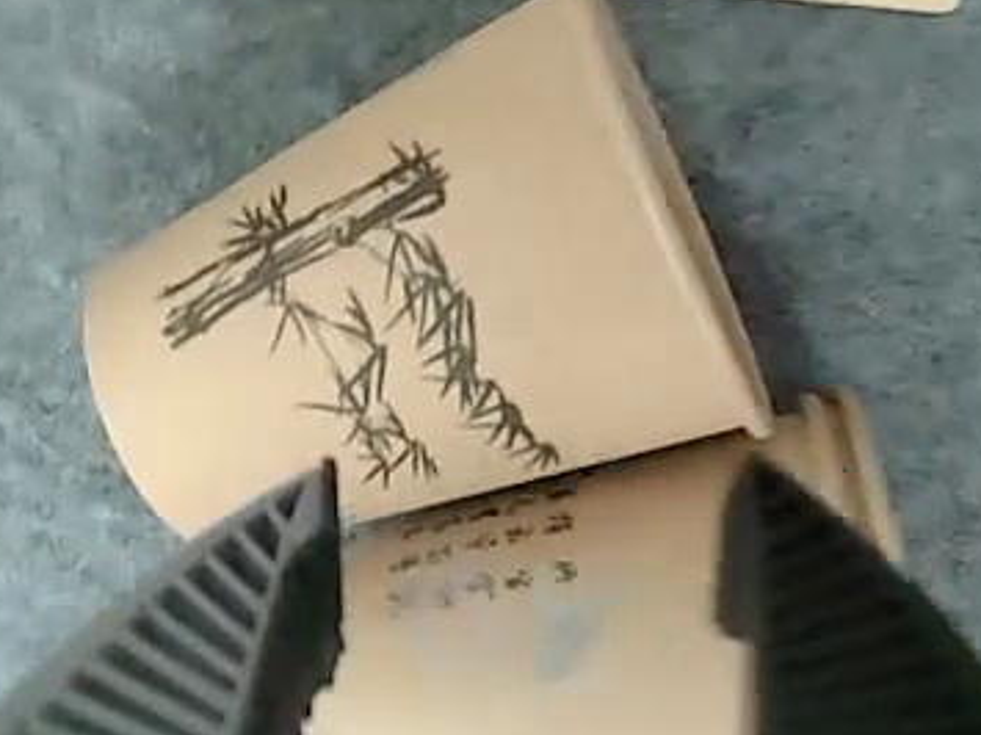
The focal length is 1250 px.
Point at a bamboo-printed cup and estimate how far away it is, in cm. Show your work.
Pixel: (460, 297)
Edge pixels: (324, 130), (473, 493)
Size in pixels = √((473 - 324)² + (493 - 130)²) = 392 px
Real size ≈ 5.6 cm
Distance = focal length × real size / size in pixels = 1250 × 5.6 / 392 = 17.9 cm
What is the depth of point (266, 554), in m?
0.114
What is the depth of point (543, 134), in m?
0.156
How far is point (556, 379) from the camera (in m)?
0.164
